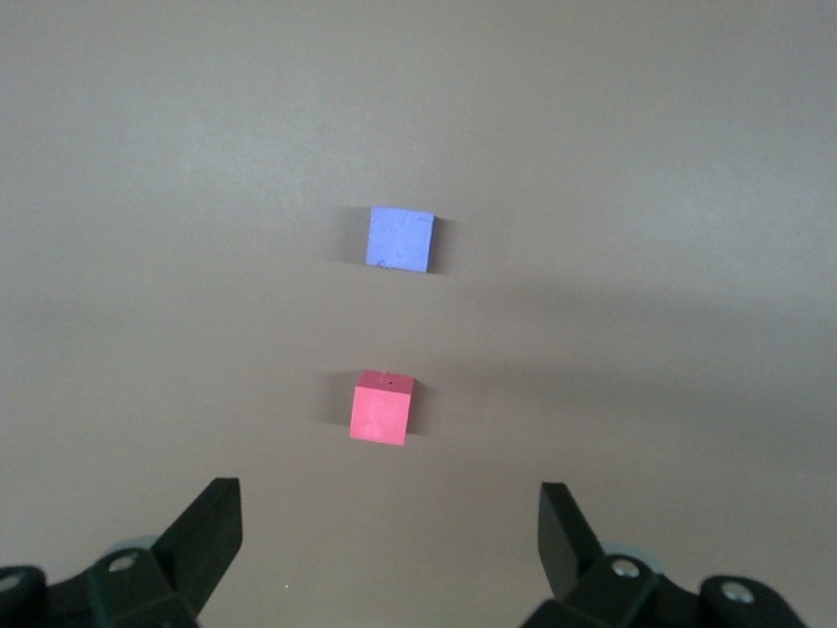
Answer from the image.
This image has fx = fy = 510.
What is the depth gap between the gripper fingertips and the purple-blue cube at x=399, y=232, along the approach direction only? The forward offset of the purple-blue cube at x=399, y=232 from the gripper's fingertips along the gripper's axis is 350mm.
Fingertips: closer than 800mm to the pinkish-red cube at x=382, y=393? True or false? True.
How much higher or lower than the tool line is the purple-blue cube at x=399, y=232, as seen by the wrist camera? Aligning the fingers with the purple-blue cube at x=399, y=232, as seen in the wrist camera, takes a vertical move of 118mm up.
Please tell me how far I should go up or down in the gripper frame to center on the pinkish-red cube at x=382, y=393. In the tool frame, the vertical correction needed to align with the pinkish-red cube at x=382, y=393 is 48mm down.
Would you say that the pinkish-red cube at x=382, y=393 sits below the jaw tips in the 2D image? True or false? False.
